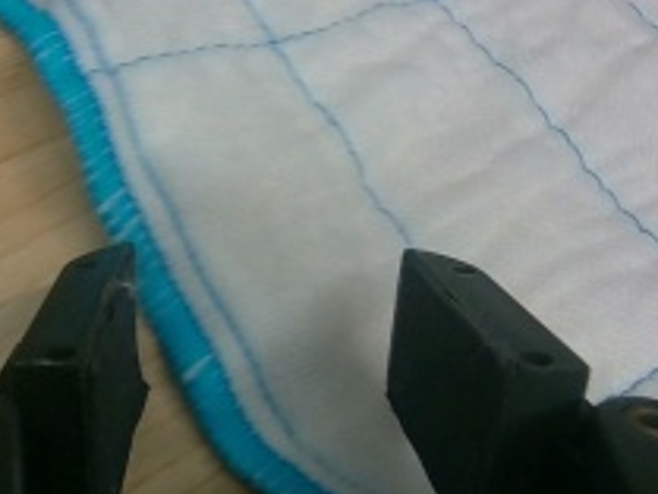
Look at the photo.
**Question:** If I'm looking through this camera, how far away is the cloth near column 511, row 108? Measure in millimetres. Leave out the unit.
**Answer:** 155

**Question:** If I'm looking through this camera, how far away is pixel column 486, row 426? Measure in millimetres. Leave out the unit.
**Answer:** 76

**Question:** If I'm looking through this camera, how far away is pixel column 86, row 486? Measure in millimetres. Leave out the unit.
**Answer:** 67

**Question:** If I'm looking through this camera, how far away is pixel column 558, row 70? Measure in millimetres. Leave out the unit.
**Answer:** 163

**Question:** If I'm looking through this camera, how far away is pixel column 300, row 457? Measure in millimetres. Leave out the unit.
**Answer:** 104

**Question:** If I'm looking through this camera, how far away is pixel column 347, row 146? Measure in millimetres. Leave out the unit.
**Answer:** 138

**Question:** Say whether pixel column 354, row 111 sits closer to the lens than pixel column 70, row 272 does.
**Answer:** No.

